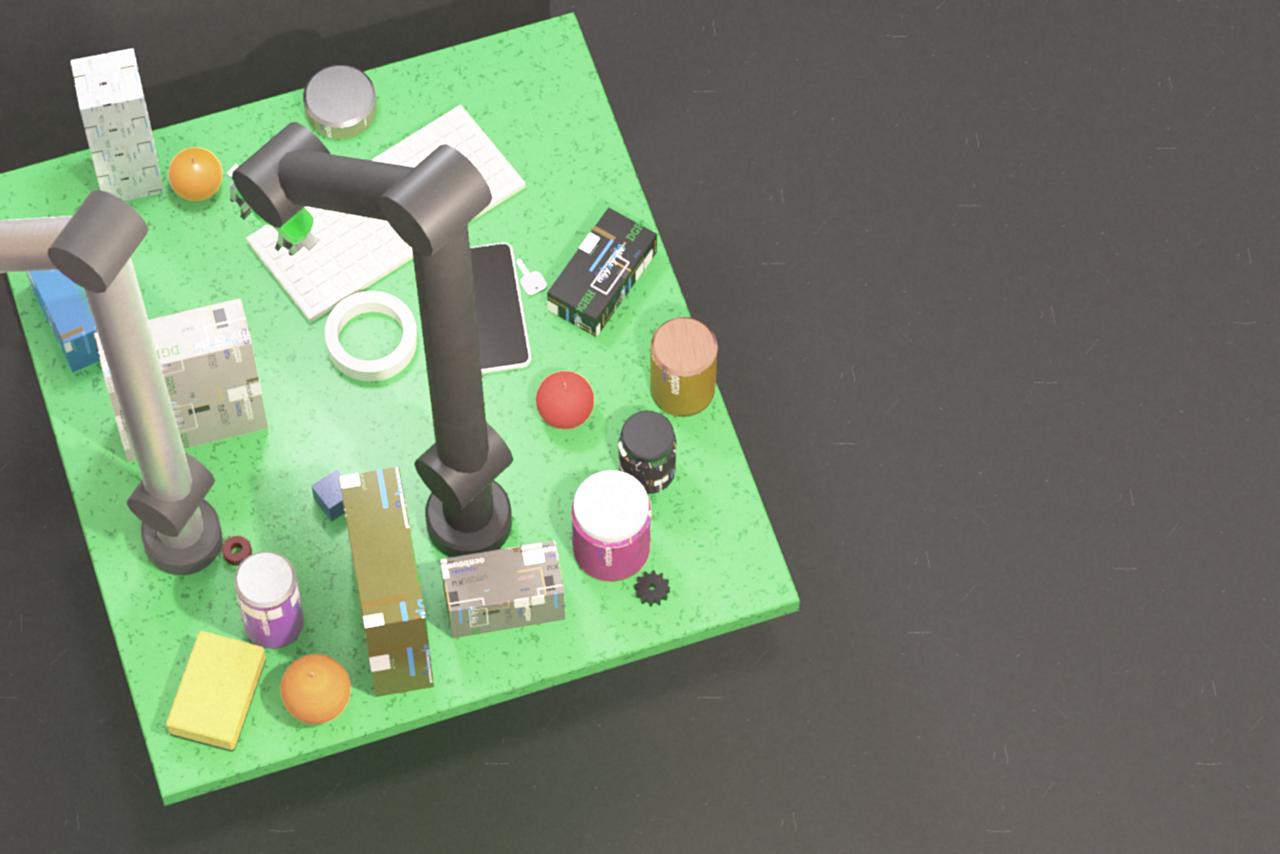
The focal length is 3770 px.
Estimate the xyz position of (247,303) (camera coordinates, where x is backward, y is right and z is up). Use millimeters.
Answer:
(-4298, -448, 141)

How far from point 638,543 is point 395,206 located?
69.9 centimetres

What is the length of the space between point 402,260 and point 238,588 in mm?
496

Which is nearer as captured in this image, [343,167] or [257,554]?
[343,167]

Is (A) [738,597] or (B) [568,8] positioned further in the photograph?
(B) [568,8]

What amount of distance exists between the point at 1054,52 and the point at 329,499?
1545 mm

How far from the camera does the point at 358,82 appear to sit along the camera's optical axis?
4387 millimetres

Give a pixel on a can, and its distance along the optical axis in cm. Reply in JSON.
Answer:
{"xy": [340, 101], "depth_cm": 437.6}

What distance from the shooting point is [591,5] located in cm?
527.1

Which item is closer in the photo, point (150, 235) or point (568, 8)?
point (150, 235)

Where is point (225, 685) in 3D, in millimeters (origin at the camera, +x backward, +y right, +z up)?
(-4056, -446, -278)

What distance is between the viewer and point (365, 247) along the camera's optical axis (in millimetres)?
4315

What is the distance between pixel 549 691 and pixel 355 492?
0.898m

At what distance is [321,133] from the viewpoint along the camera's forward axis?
438.9cm

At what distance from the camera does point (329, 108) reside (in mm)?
4372

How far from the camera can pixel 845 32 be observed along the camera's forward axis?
5.253 meters

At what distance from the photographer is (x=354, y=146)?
4390mm

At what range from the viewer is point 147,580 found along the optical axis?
414.6cm
